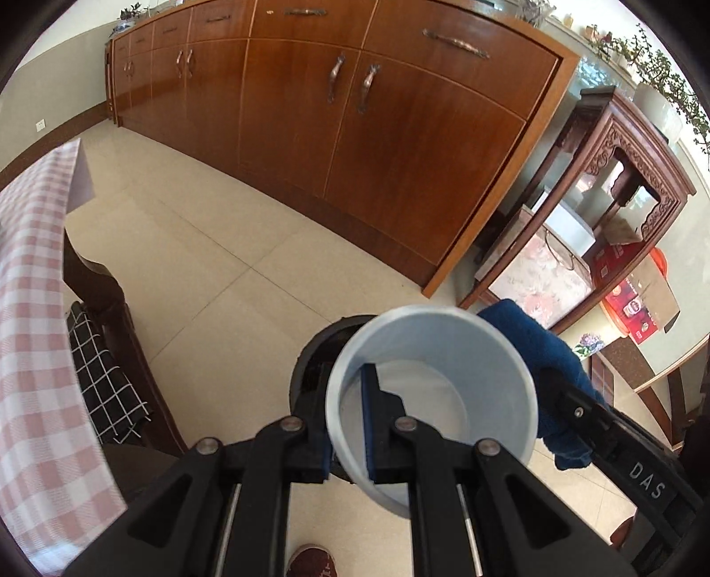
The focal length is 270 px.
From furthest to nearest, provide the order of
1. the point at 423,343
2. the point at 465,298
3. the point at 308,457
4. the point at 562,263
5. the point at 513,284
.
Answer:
1. the point at 465,298
2. the point at 513,284
3. the point at 562,263
4. the point at 423,343
5. the point at 308,457

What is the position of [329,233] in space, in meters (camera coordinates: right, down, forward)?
(-0.056, -0.216, 0.832)

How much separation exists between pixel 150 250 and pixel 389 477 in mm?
852

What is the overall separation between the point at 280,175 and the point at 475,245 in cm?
78.9

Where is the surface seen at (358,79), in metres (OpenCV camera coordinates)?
(0.025, -0.500, 0.456)

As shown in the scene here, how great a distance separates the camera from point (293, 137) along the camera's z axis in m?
0.651

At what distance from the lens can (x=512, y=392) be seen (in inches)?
3.72

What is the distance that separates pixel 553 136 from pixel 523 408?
3.050 feet

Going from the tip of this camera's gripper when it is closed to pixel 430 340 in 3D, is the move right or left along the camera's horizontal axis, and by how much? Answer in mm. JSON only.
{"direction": "right", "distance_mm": 37}

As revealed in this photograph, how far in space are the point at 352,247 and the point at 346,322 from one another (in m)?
0.482

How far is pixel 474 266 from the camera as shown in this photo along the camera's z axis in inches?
36.39

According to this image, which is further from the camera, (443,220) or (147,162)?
(147,162)

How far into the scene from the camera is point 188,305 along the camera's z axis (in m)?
0.586

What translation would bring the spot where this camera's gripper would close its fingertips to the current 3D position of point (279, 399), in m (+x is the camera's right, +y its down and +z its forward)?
(-0.139, 0.166, 0.394)

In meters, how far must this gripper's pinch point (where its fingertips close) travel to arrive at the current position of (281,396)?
0.450

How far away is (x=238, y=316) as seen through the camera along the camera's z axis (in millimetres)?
605

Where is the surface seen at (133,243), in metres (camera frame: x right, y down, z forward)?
(-0.665, -0.184, 0.639)

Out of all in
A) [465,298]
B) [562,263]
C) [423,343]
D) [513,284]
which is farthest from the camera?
[465,298]

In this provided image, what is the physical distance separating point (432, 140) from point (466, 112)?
103 millimetres

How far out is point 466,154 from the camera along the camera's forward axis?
18.32 inches

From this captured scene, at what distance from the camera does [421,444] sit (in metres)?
0.065

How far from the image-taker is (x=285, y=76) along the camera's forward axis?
517mm

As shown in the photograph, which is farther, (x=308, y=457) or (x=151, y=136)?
(x=151, y=136)

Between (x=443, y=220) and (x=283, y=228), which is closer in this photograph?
(x=443, y=220)

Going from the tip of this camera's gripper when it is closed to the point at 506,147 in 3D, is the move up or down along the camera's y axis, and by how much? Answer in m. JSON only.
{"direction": "up", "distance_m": 0.344}

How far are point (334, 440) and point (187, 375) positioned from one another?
556 millimetres

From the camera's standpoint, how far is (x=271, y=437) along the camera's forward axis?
2.73 inches
